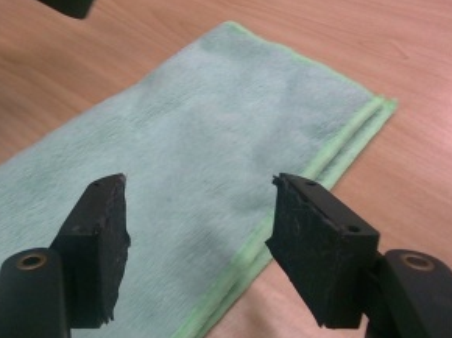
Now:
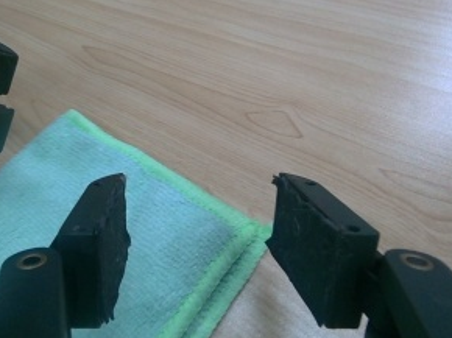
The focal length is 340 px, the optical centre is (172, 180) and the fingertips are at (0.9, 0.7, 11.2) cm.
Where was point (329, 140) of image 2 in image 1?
[431, 62]
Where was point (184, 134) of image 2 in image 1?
[312, 51]
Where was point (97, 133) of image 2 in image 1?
[252, 36]
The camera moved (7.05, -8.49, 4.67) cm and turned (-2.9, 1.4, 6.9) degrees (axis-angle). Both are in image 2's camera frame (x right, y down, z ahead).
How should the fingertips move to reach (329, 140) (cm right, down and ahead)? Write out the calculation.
In image 1: (431, 62)
Lens distortion: small
With the camera's turn undone = (431, 62) rotated by (2.9, -1.4, -6.9) degrees = (406, 15)
Disparity in y = 15 - 140 = -125 px
Pixels from centre = 15 - 180 = -165 px
Depth = (focal length * move down - pixels from centre * move ahead) / disparity = (340 * (-8.49) - (-165) * 4.67) / (-125) = (-2886.6 - (-770.55)) / (-125) = -2116.05 / (-125) = 16.9 cm
Right of the camera = (x - centre x) * depth / focal length = (329 - 172) * 16.9 / 340 = 7.8 cm
Down from the camera = (y - centre y) * depth / focal length = (140 - 180) * 16.9 / 340 = -2.0 cm
From the fingertips = (right, down, depth) - fingertips = (7.8, -2.0, 16.9) - (0.9, 0.7, 11.2) = (6.9, -2.7, 5.7) cm
Is that point where the fingertips would close? no
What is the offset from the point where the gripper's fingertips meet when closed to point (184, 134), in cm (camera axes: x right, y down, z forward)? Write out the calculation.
In image 1: (312, 51)
Lens distortion: small
With the camera's turn undone = (312, 51) rotated by (2.9, -1.4, -6.9) degrees = (288, 16)
Disparity in y = 16 - 134 = -118 px
Pixels from centre = 16 - 180 = -164 px
Depth = (focal length * move down - pixels from centre * move ahead) / disparity = (340 * (-8.49) - (-164) * 4.67) / (-118) = (-2886.6 - (-765.88)) / (-118) = -2120.72 / (-118) = 18.0 cm
Right of the camera = (x - centre x) * depth / focal length = (184 - 172) * 18.0 / 340 = 0.6 cm
Down from the camera = (y - centre y) * depth / focal length = (134 - 180) * 18.0 / 340 = -2.4 cm
From the fingertips = (right, down, depth) - fingertips = (0.6, -2.4, 18.0) - (0.9, 0.7, 11.2) = (-0.3, -3.1, 6.8) cm
Is that point where the fingertips would close? no
